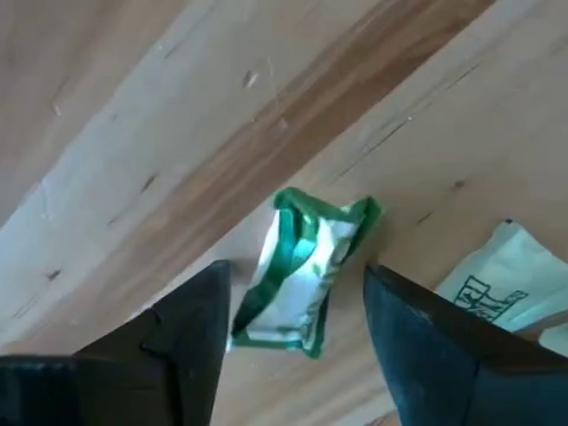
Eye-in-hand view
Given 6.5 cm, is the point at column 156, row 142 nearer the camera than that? no
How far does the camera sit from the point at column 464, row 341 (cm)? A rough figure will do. Approximately 7 cm.
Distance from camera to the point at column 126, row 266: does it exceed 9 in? no
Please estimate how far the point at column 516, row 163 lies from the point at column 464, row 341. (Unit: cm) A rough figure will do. About 5 cm, straight-line.
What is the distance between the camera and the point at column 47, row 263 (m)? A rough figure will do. About 0.11 m from the camera.
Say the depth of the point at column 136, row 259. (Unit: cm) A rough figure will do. 11 cm.
